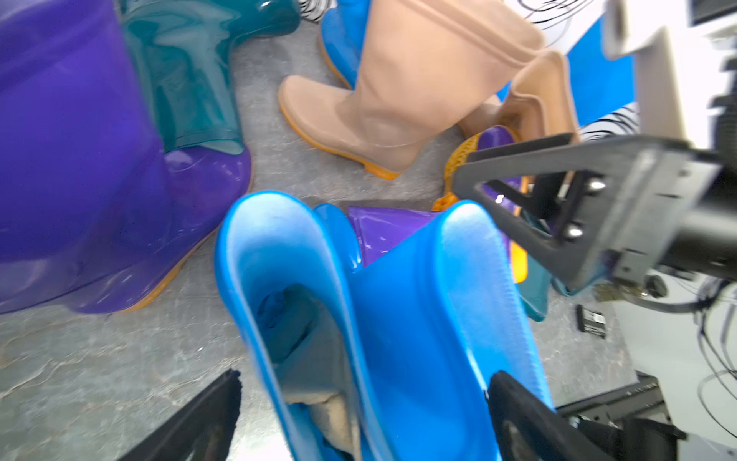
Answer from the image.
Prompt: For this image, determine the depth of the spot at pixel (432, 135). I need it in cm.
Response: 36.2 cm

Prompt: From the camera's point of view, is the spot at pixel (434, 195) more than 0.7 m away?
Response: no

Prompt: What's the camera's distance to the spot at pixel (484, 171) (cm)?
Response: 14.0 cm

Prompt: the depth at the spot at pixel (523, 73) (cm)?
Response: 32.5 cm

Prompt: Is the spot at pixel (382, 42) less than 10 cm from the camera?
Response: no

